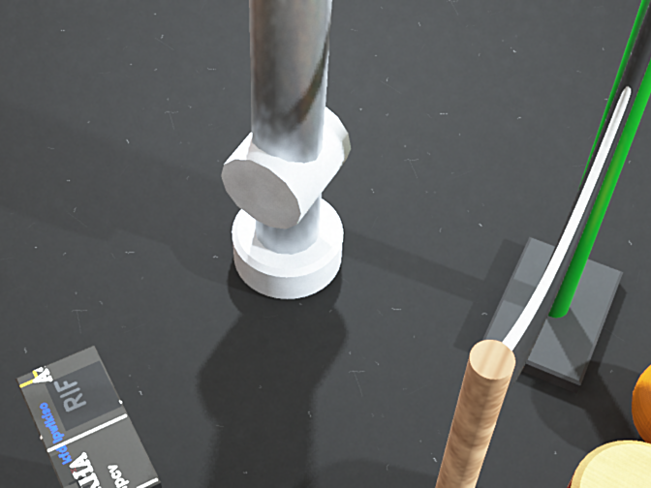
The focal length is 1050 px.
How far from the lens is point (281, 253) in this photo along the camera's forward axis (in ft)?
2.406

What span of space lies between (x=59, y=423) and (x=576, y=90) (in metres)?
0.559

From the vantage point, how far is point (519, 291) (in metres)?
0.743

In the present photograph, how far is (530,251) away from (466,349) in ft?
0.303

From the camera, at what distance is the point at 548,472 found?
0.676 m

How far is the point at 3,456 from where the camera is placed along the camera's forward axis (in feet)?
2.215

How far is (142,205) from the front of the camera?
802 mm

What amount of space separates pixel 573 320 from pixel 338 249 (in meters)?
0.173

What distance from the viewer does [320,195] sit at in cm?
71.1

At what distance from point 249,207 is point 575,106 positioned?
33.4 centimetres

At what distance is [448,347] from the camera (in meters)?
0.732

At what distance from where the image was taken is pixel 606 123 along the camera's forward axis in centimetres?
52.0

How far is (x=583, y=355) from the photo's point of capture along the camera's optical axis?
71.3cm

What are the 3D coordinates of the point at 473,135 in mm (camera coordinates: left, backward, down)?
(-121, -855, -89)

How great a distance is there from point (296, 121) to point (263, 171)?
0.044 meters

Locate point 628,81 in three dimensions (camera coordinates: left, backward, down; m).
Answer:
(-0.149, -0.510, -0.080)

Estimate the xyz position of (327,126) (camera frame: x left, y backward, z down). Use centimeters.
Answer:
(-0.2, -67.8, -7.6)
